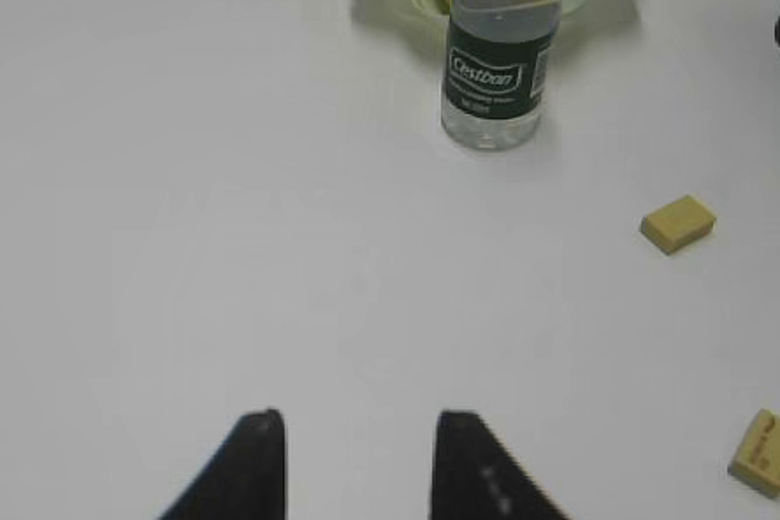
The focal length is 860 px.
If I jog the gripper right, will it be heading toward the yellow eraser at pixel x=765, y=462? Yes.
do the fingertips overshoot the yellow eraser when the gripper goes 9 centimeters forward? No.
